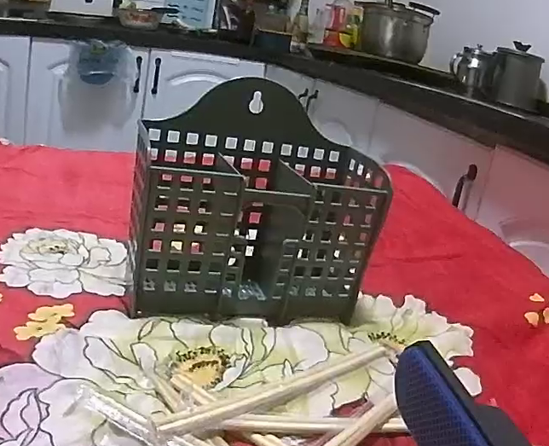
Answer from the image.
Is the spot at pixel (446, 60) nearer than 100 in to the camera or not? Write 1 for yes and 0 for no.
1
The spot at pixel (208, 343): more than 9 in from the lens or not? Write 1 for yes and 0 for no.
1
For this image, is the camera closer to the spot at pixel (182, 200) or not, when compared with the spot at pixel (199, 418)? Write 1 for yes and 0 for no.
0
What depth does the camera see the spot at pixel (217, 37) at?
The spot at pixel (217, 37) is at a depth of 83.6 in.
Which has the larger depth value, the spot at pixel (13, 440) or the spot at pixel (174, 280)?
Of the spot at pixel (13, 440) and the spot at pixel (174, 280), the more distant from the viewpoint is the spot at pixel (174, 280).
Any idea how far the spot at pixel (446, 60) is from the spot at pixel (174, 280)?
The actual distance between the spot at pixel (446, 60) and the spot at pixel (174, 280) is close to 64.3 in.
